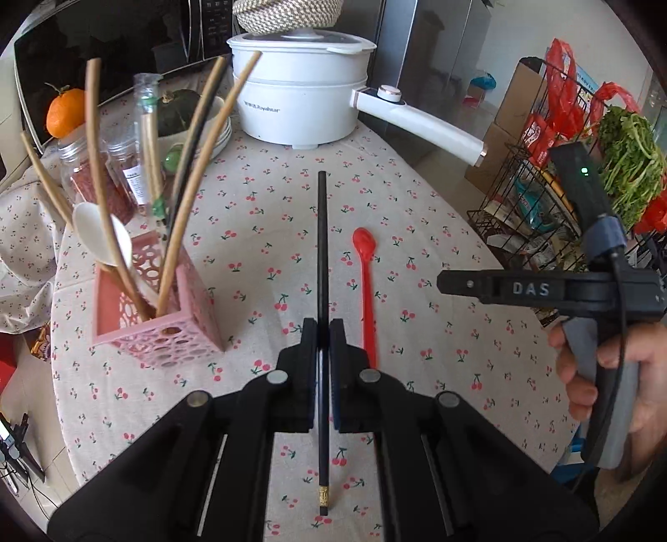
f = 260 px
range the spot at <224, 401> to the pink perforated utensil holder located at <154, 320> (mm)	84
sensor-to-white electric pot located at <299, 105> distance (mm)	308
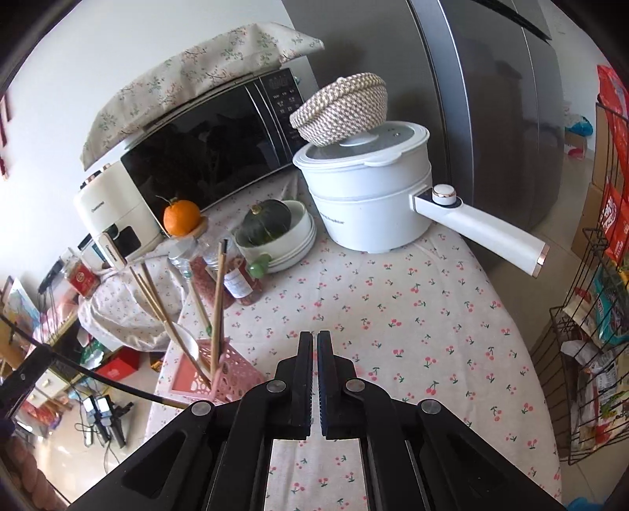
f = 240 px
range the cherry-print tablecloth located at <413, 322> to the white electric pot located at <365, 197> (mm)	184
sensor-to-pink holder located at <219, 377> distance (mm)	222
